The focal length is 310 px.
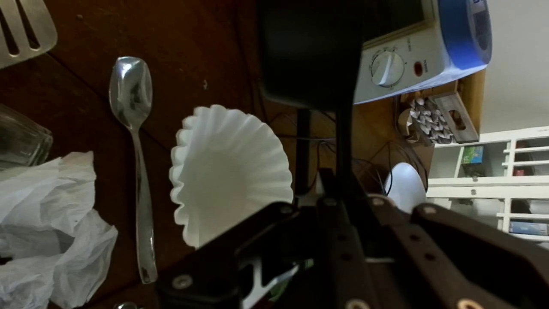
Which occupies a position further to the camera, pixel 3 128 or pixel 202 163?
pixel 202 163

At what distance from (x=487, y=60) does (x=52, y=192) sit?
1.462 ft

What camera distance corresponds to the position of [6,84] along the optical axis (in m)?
0.237

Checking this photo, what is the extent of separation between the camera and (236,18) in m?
0.402

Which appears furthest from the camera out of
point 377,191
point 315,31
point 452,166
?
point 452,166

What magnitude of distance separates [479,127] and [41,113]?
2.825 ft

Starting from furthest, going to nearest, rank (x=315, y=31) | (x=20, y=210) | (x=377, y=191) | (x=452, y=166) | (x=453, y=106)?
(x=452, y=166)
(x=453, y=106)
(x=377, y=191)
(x=20, y=210)
(x=315, y=31)

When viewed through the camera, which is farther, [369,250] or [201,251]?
[369,250]

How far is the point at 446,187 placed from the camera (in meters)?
2.108

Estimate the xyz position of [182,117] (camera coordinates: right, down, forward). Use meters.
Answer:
(-0.101, -0.041, 0.337)

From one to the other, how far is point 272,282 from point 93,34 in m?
0.280

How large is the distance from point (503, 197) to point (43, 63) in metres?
2.233

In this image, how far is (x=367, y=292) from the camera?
7.2 centimetres

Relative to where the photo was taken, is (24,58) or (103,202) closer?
(24,58)

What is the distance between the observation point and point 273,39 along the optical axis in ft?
0.405

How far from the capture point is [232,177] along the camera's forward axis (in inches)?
14.22

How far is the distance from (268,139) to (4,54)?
0.231 meters

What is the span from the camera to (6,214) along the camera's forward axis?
200mm

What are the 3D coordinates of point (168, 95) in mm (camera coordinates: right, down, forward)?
(-113, -62, 328)

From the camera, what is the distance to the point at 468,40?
13.21 inches

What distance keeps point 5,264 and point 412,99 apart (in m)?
0.731

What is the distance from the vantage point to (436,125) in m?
0.748

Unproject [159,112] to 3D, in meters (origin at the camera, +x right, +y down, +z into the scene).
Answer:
(-0.119, -0.044, 0.320)
